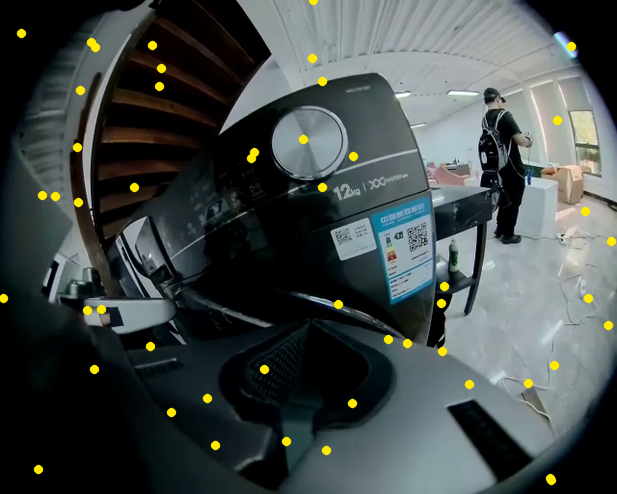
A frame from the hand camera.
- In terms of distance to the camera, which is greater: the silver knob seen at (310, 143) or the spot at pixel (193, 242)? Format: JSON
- {"value": "spot at pixel (193, 242)"}
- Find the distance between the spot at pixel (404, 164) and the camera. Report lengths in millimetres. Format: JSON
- {"value_mm": 112}
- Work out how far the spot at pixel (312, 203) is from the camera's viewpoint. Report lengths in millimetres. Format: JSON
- {"value_mm": 131}
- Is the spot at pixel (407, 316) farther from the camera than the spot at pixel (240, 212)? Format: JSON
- {"value": true}
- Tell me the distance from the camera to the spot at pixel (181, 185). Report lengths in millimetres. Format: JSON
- {"value_mm": 141}
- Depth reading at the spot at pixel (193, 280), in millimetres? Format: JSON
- {"value_mm": 193}
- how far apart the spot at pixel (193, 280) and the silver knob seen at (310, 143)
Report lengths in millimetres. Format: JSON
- {"value_mm": 249}
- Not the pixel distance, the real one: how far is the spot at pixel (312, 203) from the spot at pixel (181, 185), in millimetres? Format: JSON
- {"value_mm": 171}
